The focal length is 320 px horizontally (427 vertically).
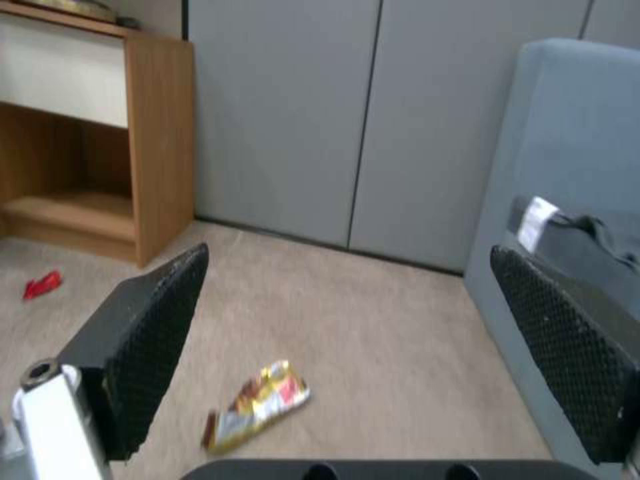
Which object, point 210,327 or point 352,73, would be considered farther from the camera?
point 352,73

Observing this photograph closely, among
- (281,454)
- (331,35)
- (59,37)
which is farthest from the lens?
(331,35)

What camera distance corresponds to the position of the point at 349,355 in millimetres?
736

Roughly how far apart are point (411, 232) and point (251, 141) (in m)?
0.59

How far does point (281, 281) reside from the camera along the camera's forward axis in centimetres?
93.7

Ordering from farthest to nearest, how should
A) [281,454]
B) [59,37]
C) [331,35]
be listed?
1. [331,35]
2. [59,37]
3. [281,454]

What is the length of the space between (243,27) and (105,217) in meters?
0.59

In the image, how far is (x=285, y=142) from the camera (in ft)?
3.53

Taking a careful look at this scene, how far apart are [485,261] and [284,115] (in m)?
0.70

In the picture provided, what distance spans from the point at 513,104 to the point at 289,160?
2.236 ft

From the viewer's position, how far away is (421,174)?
106.2 centimetres

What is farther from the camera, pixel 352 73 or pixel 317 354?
pixel 352 73

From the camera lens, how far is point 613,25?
87.9 centimetres

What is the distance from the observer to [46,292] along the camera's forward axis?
0.74 metres

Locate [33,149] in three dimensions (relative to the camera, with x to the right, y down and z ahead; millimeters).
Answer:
(-815, -190, 908)

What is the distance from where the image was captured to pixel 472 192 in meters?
1.06

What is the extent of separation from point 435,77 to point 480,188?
31.1 centimetres

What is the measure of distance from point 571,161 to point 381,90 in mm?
521

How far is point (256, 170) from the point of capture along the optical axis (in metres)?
1.11

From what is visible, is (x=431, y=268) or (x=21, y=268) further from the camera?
(x=431, y=268)

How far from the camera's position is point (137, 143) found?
0.77 meters

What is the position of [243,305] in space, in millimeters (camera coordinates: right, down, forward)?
(-195, 125, 818)

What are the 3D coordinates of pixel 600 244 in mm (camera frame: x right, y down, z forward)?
(465, 6, 535)
